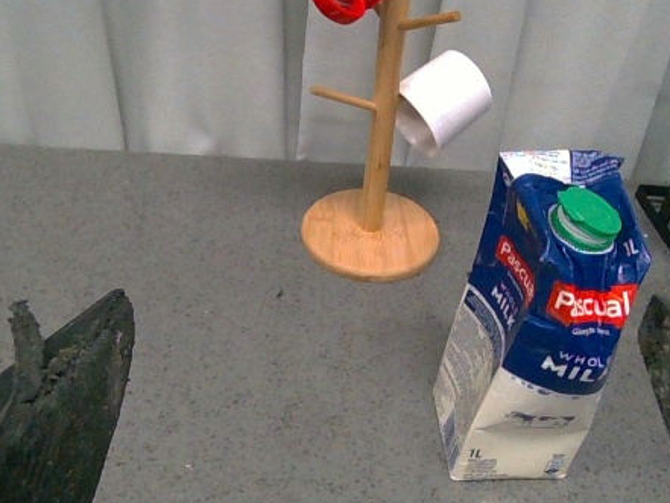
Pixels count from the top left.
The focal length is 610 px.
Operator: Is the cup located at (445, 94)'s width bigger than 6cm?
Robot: yes
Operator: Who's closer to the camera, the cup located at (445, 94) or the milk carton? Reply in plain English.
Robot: The milk carton, I think.
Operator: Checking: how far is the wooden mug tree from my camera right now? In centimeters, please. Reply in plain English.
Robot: Estimated at 57.3cm.
